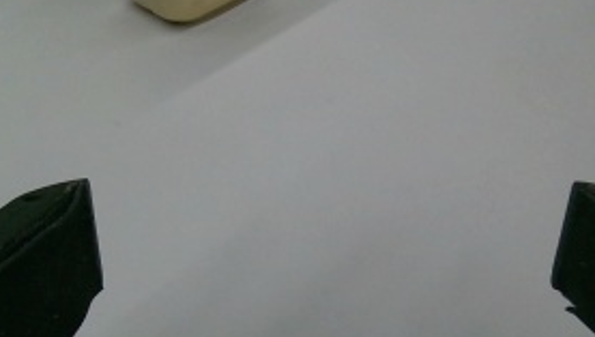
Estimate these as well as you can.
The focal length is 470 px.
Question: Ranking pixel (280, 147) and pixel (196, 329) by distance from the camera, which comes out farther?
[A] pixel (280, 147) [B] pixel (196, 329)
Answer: [A]

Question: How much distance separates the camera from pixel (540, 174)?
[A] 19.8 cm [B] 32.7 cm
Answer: [A]

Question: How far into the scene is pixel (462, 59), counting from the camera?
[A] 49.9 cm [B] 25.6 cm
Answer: [B]

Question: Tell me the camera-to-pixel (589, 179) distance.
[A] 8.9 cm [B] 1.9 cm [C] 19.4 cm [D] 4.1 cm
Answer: [C]

